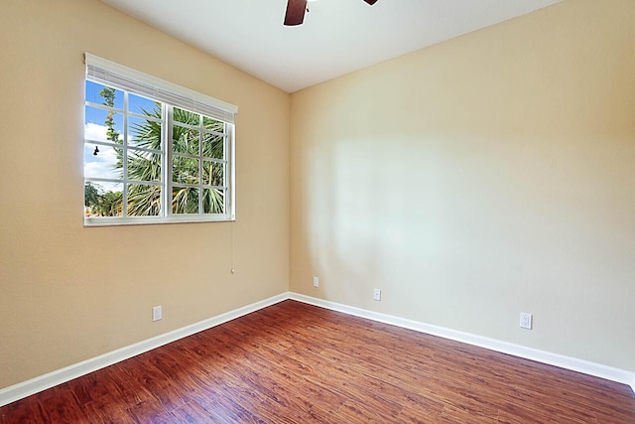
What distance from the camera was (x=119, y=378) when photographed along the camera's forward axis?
205 centimetres

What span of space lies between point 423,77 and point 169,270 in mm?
3039

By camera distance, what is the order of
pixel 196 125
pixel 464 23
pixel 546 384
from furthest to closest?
pixel 196 125 → pixel 464 23 → pixel 546 384

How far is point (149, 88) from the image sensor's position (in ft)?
8.07

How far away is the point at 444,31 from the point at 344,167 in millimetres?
1591

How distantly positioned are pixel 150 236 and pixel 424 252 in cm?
253

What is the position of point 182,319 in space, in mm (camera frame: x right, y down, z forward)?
(-1283, 1015, 2725)

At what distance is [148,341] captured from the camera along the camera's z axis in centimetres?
246

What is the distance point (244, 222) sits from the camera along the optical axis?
333 centimetres

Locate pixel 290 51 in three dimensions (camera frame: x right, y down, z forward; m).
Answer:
(-0.27, -1.60, 2.87)

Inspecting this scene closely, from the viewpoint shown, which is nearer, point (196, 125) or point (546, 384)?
point (546, 384)

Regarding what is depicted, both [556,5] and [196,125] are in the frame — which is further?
[196,125]

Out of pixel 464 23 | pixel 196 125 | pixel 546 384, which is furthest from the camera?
pixel 196 125

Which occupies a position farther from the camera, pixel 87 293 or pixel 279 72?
pixel 279 72

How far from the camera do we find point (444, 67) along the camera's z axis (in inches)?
107

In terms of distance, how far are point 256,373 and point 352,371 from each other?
2.35ft

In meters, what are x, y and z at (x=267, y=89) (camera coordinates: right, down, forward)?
(-0.63, -1.53, 3.59)

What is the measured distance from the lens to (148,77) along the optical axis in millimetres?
2438

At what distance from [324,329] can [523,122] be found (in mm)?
2575

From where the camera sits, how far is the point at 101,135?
2242 millimetres

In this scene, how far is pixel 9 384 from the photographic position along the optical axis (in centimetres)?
179

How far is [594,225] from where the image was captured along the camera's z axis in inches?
83.0

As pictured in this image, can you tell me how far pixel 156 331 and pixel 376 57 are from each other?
3.38m
